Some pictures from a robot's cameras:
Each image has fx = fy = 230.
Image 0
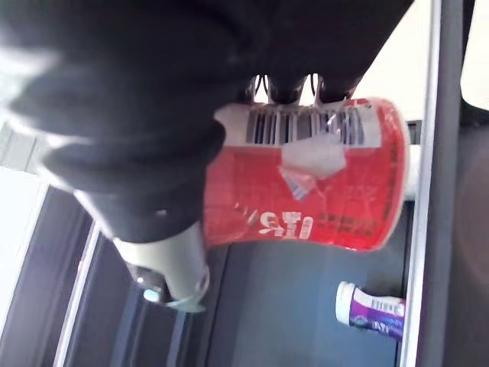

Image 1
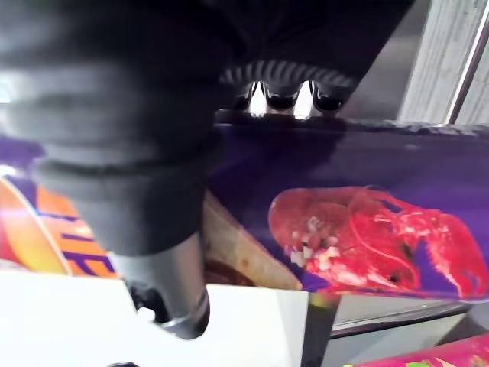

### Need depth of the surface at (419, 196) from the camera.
about 81 mm

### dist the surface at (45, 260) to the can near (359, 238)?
about 120 mm

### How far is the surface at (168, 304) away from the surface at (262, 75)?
about 76 mm

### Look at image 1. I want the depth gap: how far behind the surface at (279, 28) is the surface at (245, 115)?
about 33 mm

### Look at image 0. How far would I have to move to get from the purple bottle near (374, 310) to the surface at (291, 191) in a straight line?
about 306 mm

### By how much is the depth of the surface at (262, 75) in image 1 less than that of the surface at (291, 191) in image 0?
21 mm

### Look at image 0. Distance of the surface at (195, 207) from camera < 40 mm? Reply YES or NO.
NO

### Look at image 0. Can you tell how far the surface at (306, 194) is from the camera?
about 87 mm

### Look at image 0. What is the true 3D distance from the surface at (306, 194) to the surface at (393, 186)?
about 31 mm

